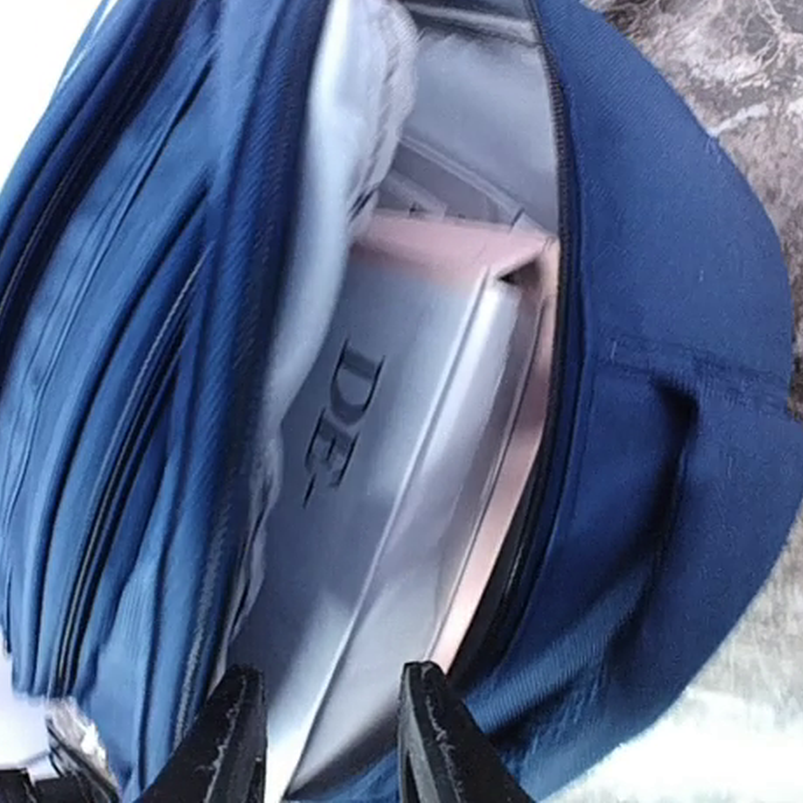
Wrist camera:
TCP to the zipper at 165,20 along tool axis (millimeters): 71
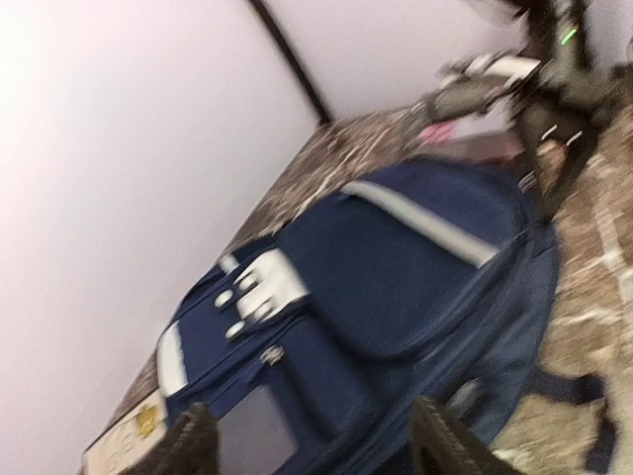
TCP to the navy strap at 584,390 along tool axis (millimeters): 59
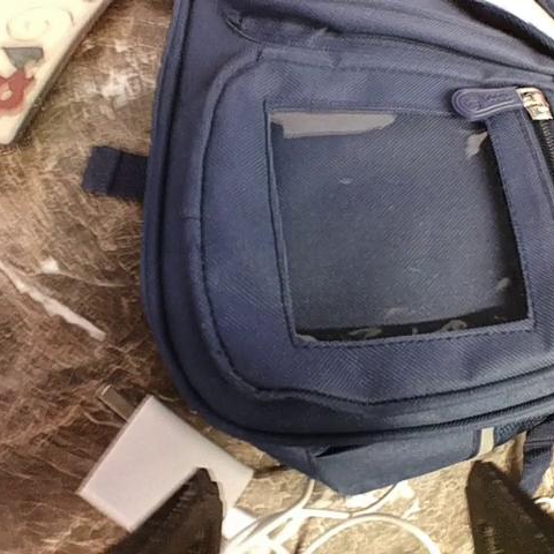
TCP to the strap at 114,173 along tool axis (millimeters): 111
